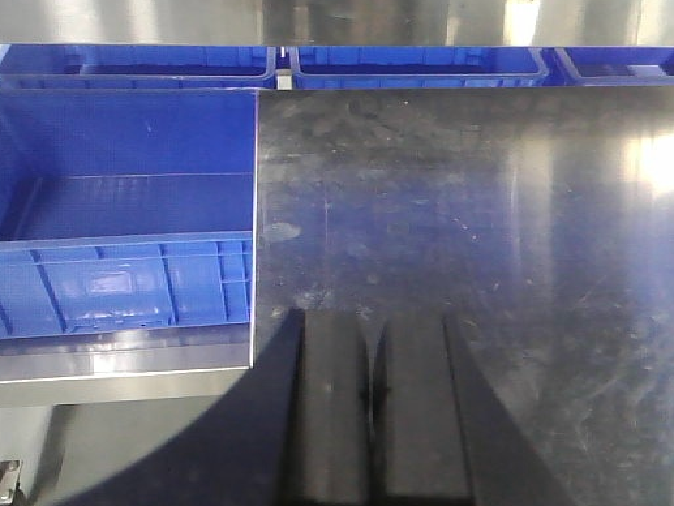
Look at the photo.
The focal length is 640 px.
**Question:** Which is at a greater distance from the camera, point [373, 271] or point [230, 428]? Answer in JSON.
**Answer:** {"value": "point [373, 271]"}

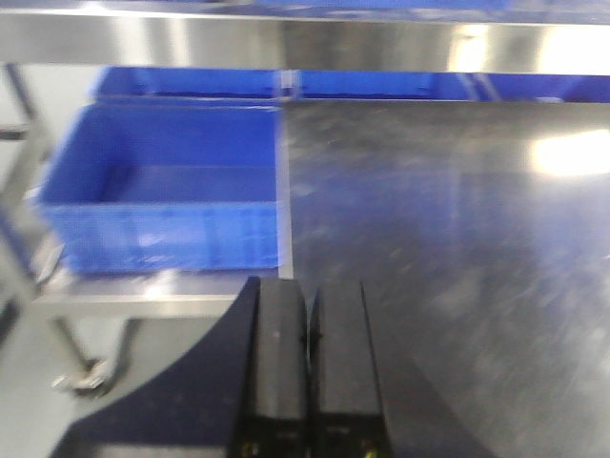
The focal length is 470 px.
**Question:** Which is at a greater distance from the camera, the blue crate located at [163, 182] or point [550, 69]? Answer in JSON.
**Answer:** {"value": "blue crate located at [163, 182]"}

